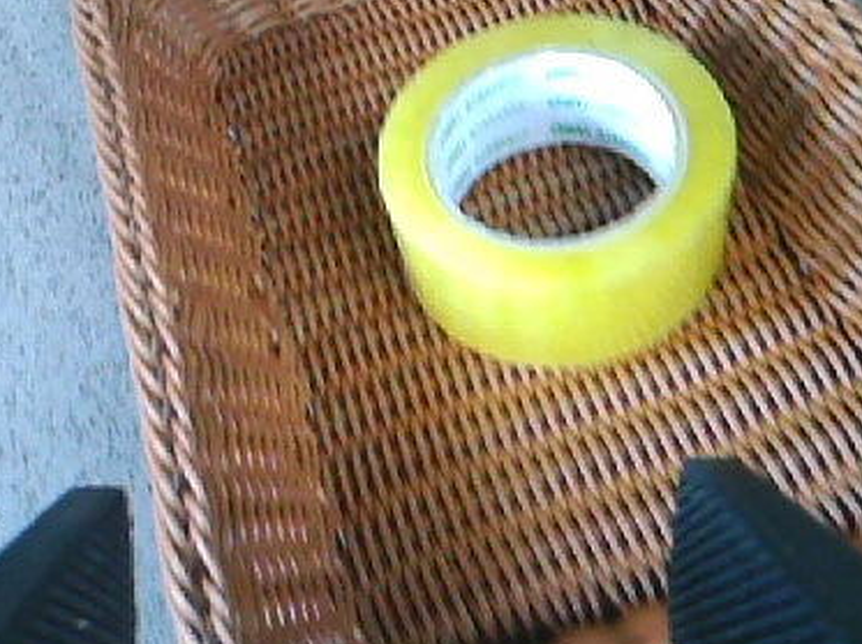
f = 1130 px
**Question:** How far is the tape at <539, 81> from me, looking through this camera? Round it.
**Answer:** approx. 38 cm

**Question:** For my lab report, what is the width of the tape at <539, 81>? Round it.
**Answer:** approx. 10 cm

